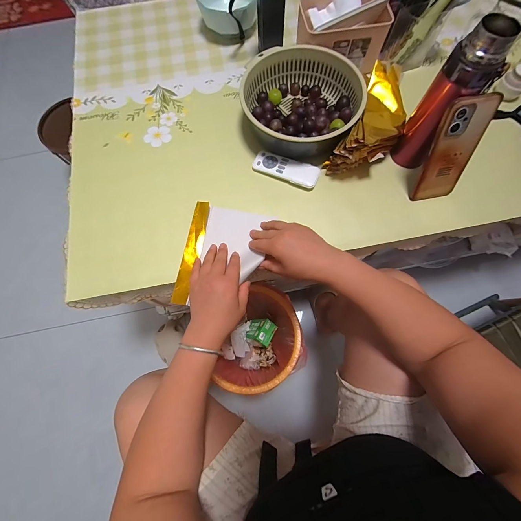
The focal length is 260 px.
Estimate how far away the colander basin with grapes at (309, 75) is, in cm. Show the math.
Edges: (240, 101), (366, 101)
True span parallel to the image plane ≈ 24.7 cm
Span in the image = 366 - 240 = 126 px
Depth = focal length * true span / span in the image = 260 * 24.7 / 126 = 51.0 cm
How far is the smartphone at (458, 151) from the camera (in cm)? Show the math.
Edges: (480, 95), (422, 200)
True span parallel to the image plane ≈ 19.0 cm
Span in the image = sqrt((480 - 422)^2 + (200 - 95)^2) = 120 px
Depth = focal length * true span / span in the image = 260 * 19.0 / 120 = 41.2 cm
